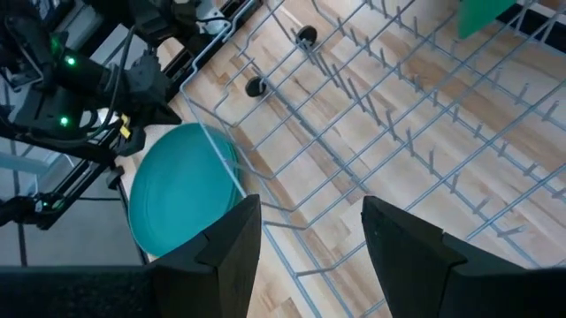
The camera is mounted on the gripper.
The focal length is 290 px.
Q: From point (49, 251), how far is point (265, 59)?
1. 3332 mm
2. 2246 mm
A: 2
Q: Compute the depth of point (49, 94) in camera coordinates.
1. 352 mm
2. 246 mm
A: 1
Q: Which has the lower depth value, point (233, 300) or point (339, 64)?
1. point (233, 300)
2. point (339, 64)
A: 1
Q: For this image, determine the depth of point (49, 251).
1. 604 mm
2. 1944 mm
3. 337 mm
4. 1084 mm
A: 2
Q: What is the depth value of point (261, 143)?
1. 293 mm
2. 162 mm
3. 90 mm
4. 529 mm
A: 4
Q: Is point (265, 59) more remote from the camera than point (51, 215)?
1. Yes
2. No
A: 2
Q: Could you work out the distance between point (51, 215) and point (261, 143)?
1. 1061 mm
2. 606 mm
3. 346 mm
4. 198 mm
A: 2
